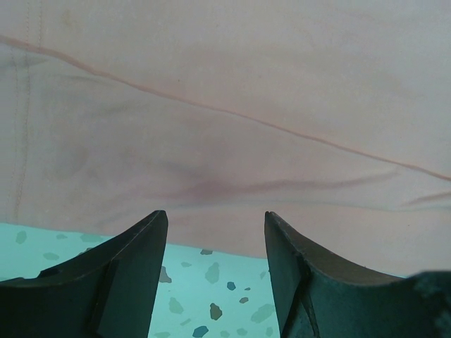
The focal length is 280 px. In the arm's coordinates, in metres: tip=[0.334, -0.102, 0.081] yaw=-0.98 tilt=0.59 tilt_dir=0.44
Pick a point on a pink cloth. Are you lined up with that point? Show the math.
Pink cloth: pixel (218, 113)
Where the gripper would land: (209, 179)
Error right in the image ≈ 0.008 m
Error up in the image ≈ 0.051 m
Image right, in the arm's axes = (cos(yaw), sin(yaw)) = (cos(-0.98), sin(-0.98)) = (0.557, -0.830)
Image up, in the arm's axes = (-sin(yaw), cos(yaw)) = (0.830, 0.557)
Move = error right · image right + error up · image up = 0.008 · (0.557, -0.830) + 0.051 · (0.830, 0.557) = (0.047, 0.022) m
Target = tip + move = (0.334, -0.102) + (0.047, 0.022) = (0.381, -0.080) m
Length of the move = √(0.047² + 0.022²) = 0.052 m
Lined up (within 0.02 m)? 0.052 ≥ 0.02, so no
